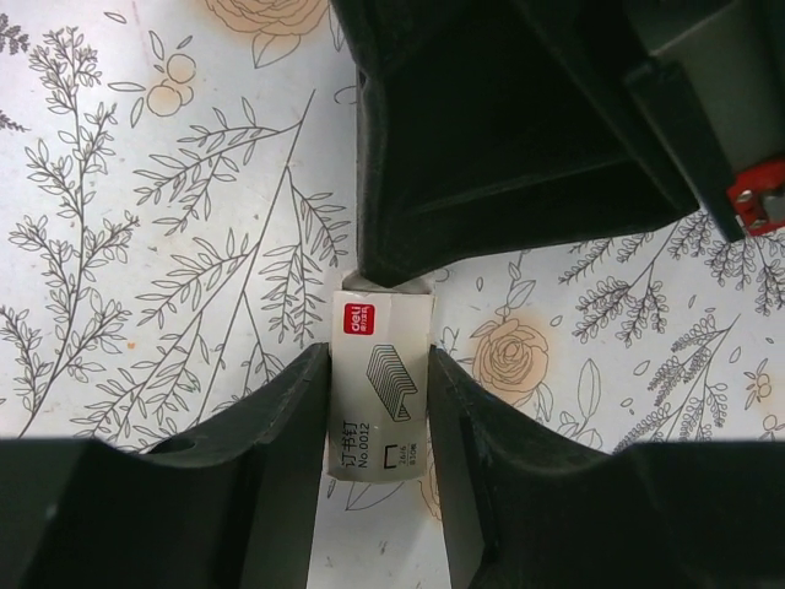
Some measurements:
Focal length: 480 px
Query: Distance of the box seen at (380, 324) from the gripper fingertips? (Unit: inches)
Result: 0.8in
